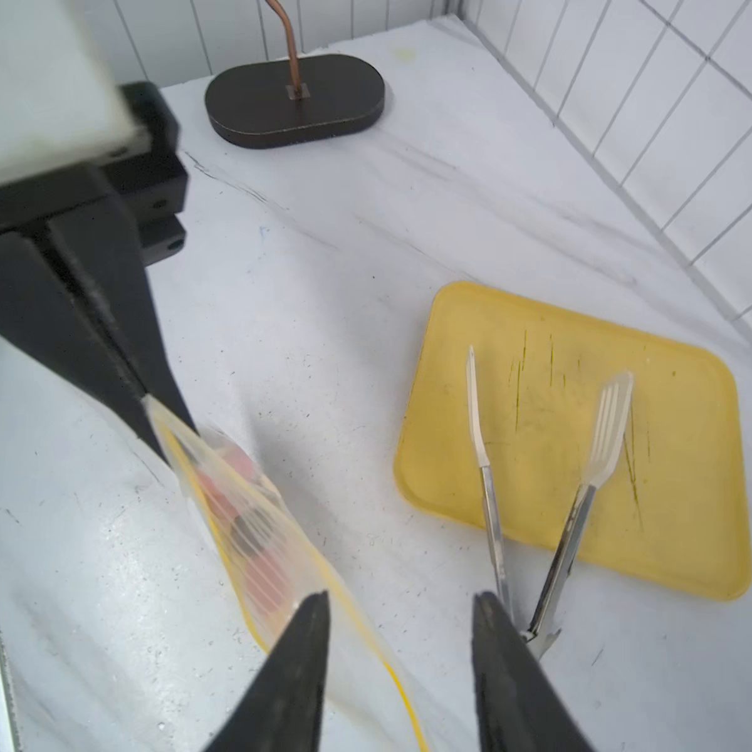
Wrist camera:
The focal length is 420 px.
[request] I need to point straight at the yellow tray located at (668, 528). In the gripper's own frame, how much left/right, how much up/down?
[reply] right by 0.230 m / down by 0.184 m
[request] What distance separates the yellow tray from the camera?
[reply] around 0.364 m
